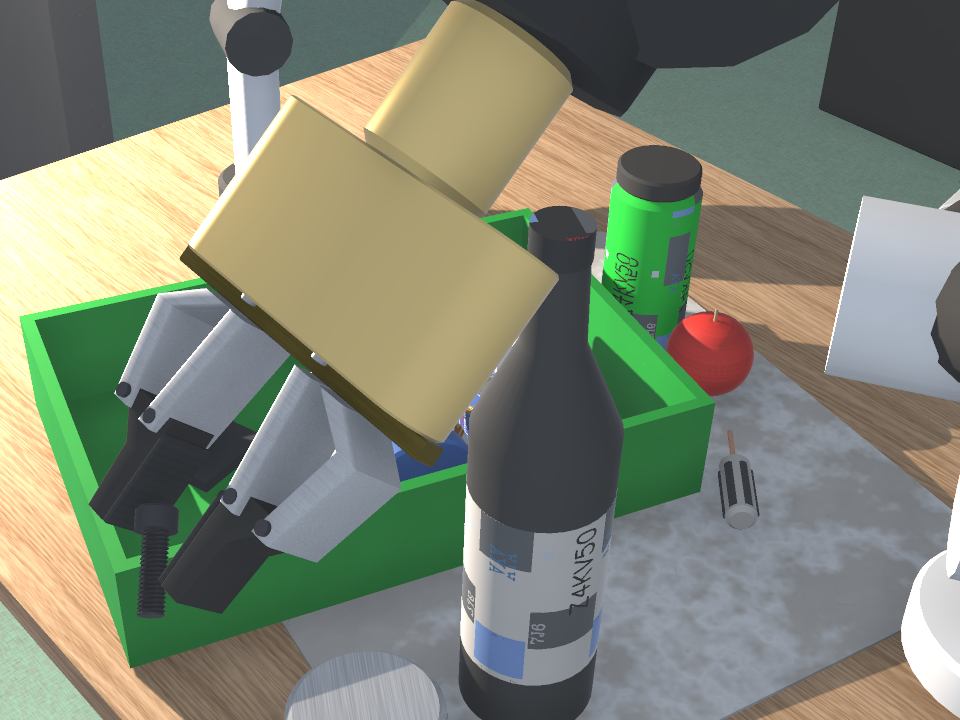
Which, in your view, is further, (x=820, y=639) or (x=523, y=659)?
(x=820, y=639)

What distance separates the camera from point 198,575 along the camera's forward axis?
381mm

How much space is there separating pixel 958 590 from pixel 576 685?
23.8 centimetres

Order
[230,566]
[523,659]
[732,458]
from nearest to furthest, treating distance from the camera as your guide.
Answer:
[230,566], [523,659], [732,458]

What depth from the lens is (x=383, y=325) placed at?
369mm

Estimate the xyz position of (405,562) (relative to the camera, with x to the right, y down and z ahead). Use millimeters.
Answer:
(-45, 122, 852)

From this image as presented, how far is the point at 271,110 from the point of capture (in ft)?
3.749

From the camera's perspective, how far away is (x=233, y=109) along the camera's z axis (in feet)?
3.753

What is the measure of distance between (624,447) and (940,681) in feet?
0.745

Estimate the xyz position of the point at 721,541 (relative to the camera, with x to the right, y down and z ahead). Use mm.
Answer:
(153, 115, 902)

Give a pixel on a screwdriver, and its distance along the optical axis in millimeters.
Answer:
[737,489], 911 millimeters

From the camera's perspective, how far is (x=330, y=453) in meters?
0.397

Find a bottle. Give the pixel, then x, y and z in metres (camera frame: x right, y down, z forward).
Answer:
(540,500), at (0.029, 0.067, 0.673)

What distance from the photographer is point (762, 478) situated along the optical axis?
37.51 inches

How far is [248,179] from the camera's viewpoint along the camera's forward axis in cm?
41.1

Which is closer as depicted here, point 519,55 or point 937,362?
point 519,55

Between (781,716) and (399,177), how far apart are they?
0.517 m

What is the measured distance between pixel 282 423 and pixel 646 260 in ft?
2.121

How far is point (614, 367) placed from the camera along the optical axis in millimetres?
993
